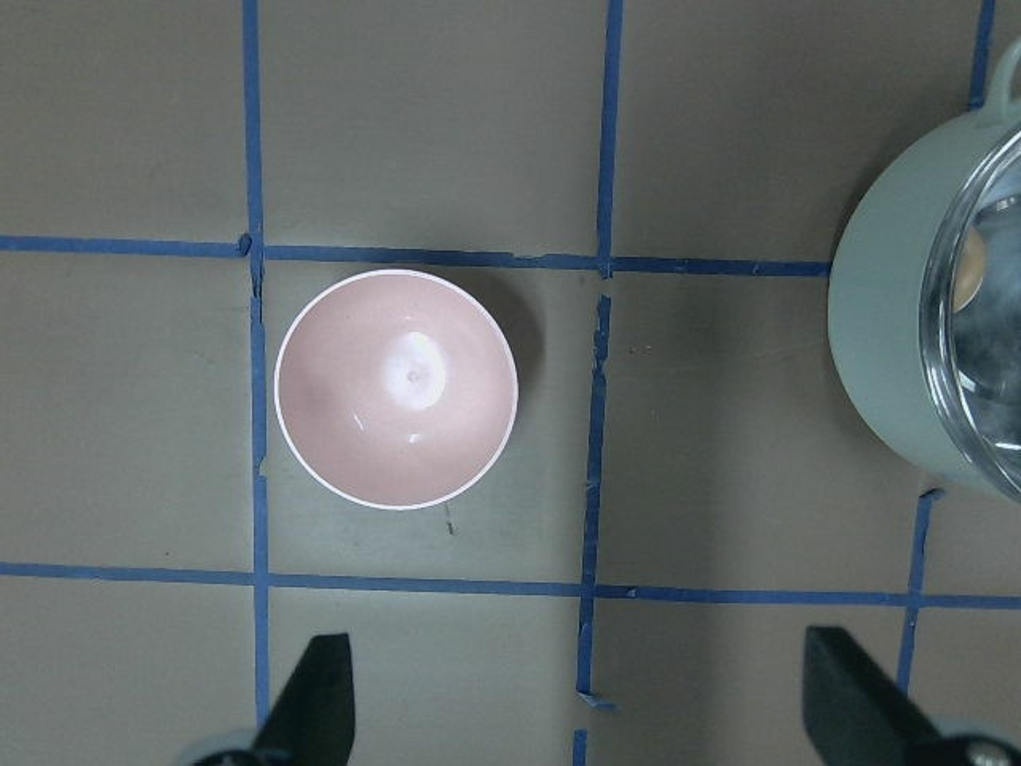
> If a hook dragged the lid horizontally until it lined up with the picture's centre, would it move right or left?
Left
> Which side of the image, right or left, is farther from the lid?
Left
